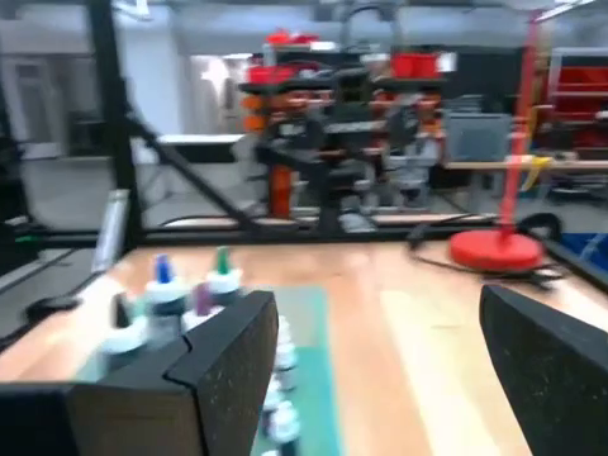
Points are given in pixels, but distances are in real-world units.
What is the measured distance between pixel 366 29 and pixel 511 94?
169.5cm

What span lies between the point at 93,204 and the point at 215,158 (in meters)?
1.162

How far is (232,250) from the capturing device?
73.3 cm

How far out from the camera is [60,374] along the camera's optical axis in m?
0.411

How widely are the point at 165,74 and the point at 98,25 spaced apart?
4.542m

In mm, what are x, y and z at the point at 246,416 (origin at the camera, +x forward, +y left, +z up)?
(81, 11, -37)

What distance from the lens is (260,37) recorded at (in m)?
4.635

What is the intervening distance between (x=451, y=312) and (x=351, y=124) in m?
0.295

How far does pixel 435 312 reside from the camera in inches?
19.31

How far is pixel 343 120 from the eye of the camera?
1.941 feet

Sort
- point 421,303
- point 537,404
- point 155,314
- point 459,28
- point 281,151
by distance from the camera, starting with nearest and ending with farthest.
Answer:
point 537,404 < point 155,314 < point 421,303 < point 281,151 < point 459,28

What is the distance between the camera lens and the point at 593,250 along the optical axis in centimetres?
222.8

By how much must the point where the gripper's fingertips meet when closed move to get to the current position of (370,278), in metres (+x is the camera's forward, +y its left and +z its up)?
(0.489, -0.079, -0.055)

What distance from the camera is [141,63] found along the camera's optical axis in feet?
15.693

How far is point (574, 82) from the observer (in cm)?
313.5

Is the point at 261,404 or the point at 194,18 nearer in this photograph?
the point at 261,404

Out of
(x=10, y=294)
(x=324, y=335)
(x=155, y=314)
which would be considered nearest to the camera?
(x=155, y=314)

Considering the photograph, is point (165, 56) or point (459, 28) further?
point (165, 56)

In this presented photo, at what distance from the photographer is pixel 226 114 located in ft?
15.987

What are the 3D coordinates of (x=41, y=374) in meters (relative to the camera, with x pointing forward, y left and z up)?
(0.412, 0.250, -0.140)

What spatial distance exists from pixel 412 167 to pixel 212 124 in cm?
332.8

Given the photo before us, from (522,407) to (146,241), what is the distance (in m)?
0.752

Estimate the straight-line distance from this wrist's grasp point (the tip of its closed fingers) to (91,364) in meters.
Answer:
0.301

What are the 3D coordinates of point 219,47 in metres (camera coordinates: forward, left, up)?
(4.683, 0.931, 2.028)

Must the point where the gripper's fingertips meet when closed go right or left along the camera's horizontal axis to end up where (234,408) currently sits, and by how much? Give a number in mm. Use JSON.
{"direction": "left", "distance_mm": 33}

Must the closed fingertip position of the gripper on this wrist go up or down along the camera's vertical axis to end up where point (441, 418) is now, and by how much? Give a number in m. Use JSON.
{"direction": "down", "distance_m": 0.136}

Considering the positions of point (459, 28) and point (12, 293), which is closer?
point (12, 293)
